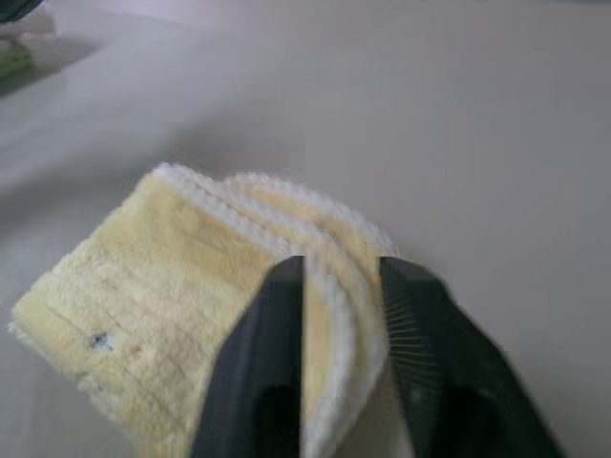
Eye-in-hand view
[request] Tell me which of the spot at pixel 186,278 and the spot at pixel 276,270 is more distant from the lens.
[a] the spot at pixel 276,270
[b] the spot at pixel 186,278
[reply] b
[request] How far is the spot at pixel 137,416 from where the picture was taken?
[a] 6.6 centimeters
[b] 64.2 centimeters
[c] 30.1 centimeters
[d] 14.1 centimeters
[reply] d
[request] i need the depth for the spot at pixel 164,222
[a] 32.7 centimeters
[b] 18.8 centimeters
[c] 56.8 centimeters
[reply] b
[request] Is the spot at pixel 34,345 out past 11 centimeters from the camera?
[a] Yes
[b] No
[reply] a
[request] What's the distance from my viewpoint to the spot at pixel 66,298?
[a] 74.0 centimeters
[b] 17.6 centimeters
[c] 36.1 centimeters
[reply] b
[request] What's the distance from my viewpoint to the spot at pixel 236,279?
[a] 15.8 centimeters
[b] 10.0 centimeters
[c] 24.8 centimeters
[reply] a
